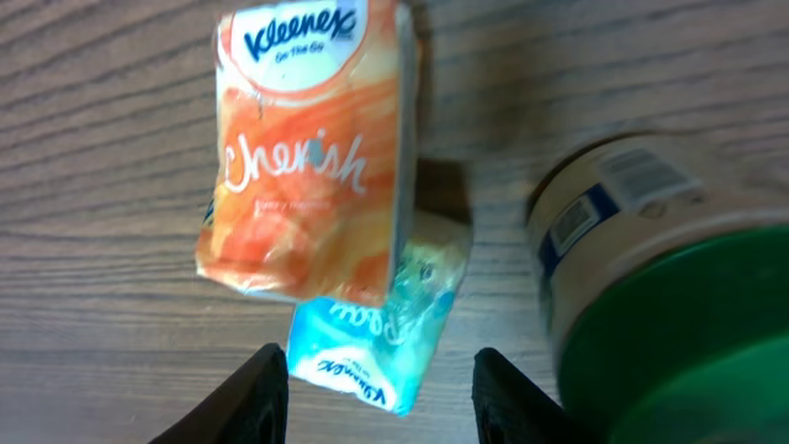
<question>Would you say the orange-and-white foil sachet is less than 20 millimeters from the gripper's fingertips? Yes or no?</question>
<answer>no</answer>
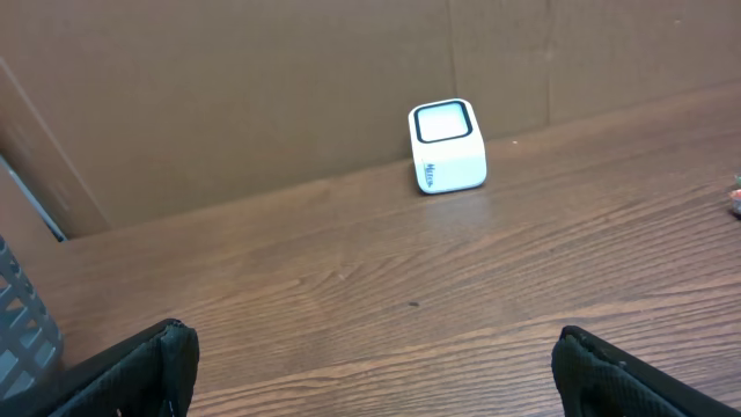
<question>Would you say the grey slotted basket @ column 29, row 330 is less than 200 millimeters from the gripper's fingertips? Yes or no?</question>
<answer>no</answer>
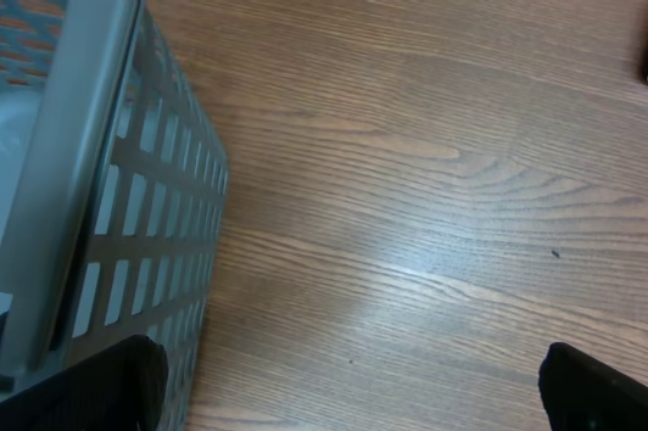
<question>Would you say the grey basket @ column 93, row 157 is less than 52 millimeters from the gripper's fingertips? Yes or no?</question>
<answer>no</answer>
